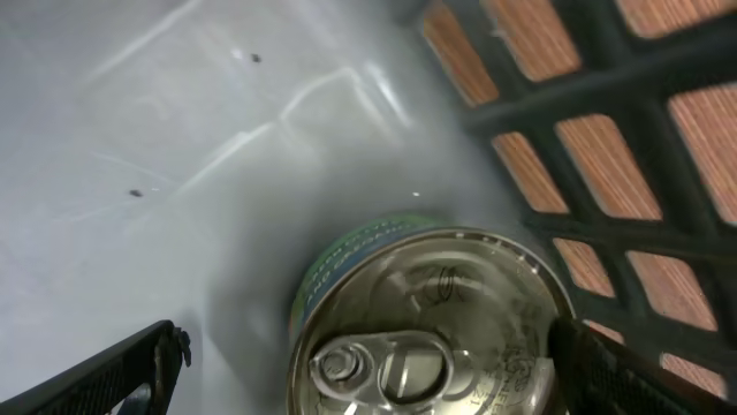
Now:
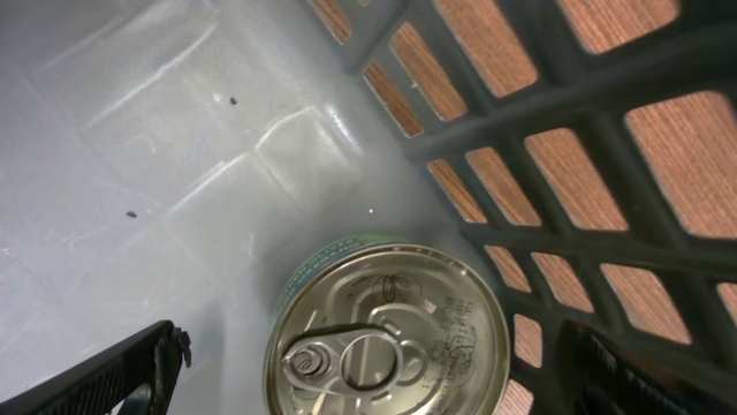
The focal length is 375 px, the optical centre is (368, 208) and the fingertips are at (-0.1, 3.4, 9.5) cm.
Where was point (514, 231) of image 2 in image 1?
[607, 223]
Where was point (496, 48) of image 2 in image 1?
out of view
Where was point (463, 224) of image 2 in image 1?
[529, 212]
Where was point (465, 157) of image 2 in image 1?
[556, 128]
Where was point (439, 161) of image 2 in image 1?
[511, 135]
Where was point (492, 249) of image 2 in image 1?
[564, 244]
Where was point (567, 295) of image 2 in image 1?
[671, 306]
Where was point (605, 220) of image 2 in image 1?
out of view
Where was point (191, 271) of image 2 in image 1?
[203, 259]
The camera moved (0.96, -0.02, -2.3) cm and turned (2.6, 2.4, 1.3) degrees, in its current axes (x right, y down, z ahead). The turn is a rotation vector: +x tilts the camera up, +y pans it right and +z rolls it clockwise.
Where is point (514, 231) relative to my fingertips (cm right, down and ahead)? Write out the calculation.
Same point in image 1: (607, 223)
Lens distortion: small
With the camera's turn undone = (607, 223) rotated by (-2.6, -2.4, -1.3) degrees = (586, 234)
Shift in x = 586 - 514 = 72 px
Pixels from centre = 586 - 368 = 218 px
Depth = (focal length * move right - pixels from centre * move ahead) / shift = (375 * 0.96 - 218 * (-2.3)) / 72 = (360 - (-501.4)) / 72 = 861.4 / 72 = 12.0 cm
Right of the camera = (x - centre x) * depth / focal length = (514 - 368) * 12.0 / 375 = 4.7 cm
Down from the camera = (y - centre y) * depth / focal length = (231 - 208) * 12.0 / 375 = 0.7 cm
From the fingertips = (right, down, depth) - fingertips = (4.7, 0.7, 12.0) - (-0.1, 3.4, 9.5) = (4.8, -2.7, 2.5) cm
Between the fingers? no
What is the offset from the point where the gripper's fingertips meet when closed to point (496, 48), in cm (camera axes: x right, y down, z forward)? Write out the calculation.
Same point in image 1: out of view, so can't triangulate
Estimated depth: about 7.6 cm
Right of the camera = (x - centre x) * depth / focal length = (496 - 368) * 7.6 / 375 = 2.6 cm
Down from the camera = (y - centre y) * depth / focal length = (48 - 208) * 7.6 / 375 = -3.2 cm
From the fingertips = (right, down, depth) - fingertips = (2.6, -3.2, 7.6) - (-0.1, 3.4, 9.5) = (2.7, -6.6, -1.9) cm
Between the fingers? no
